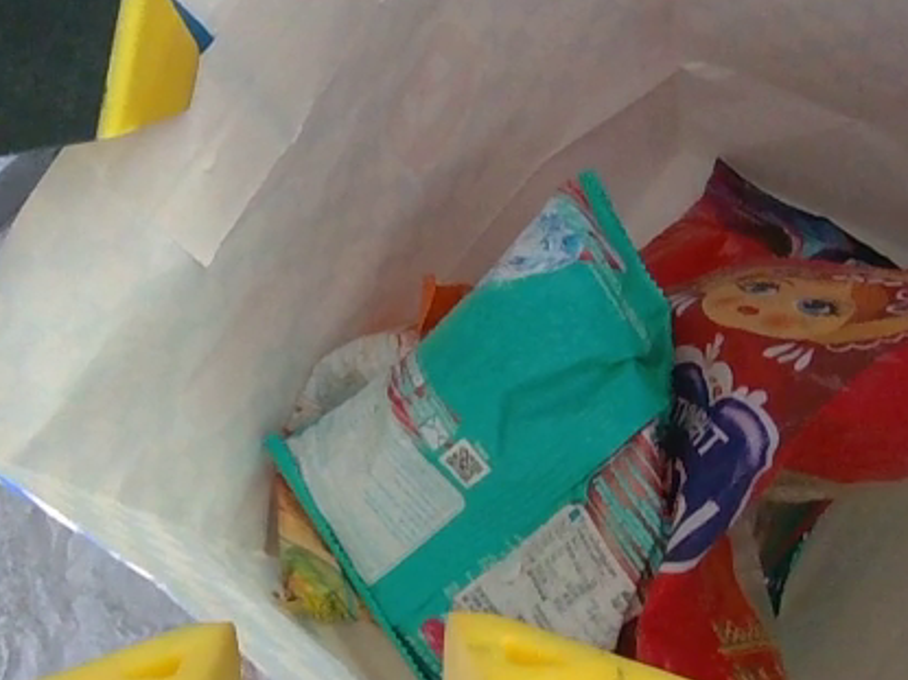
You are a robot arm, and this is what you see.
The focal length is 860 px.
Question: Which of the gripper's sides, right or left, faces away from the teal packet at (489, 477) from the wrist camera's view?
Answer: left

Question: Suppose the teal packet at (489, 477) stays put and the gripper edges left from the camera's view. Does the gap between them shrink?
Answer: no

